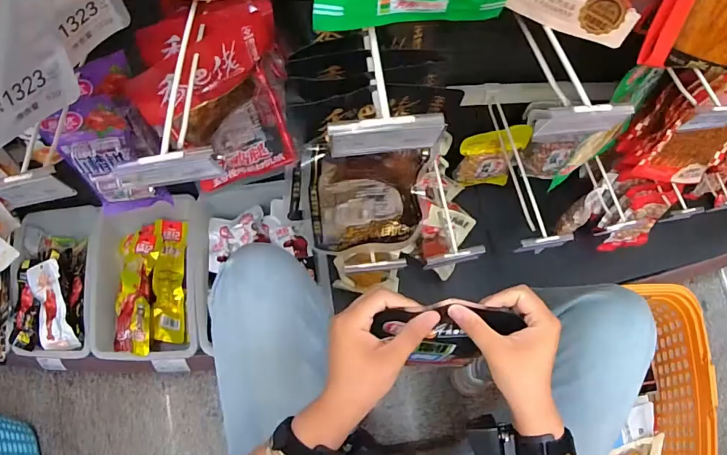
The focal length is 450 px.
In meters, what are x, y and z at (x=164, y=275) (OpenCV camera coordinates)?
(-0.400, 0.101, 0.833)

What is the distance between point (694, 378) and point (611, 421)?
1.372 ft

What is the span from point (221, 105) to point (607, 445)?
1.909ft

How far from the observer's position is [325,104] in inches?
14.96

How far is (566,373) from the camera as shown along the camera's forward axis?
0.467m

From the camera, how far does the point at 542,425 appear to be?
35.2 cm

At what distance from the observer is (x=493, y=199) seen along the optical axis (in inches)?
38.98

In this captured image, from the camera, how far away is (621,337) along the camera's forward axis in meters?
0.453

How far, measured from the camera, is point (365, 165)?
41.8cm

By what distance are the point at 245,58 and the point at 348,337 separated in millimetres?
289

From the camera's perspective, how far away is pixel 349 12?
0.982 ft

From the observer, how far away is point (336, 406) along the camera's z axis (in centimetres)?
35.9

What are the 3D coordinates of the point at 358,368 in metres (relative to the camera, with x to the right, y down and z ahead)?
(-0.007, 0.116, 0.362)

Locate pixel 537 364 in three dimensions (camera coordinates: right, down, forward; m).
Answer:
(0.147, 0.123, 0.361)

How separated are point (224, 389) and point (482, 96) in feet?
1.960

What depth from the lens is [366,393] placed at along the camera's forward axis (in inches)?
14.24
